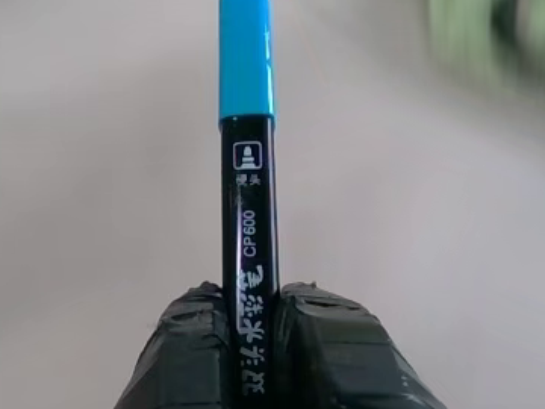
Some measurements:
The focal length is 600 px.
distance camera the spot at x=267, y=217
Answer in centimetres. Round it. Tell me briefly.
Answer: In camera coordinates, the spot at x=267, y=217 has a depth of 10 cm.
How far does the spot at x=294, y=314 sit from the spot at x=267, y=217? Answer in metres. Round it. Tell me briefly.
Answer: distance from the spot at x=267, y=217 to the spot at x=294, y=314 is roughly 0.02 m
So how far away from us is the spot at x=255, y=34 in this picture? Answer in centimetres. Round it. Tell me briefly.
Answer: The spot at x=255, y=34 has a depth from the camera of 11 cm.
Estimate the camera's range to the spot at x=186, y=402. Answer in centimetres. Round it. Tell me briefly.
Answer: The estimated depth of the spot at x=186, y=402 from the camera is 6 cm.
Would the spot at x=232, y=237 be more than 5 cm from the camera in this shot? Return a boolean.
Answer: True
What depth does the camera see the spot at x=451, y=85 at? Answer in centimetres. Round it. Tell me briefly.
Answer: Along the camera's viewing axis, the spot at x=451, y=85 is 25 cm out.
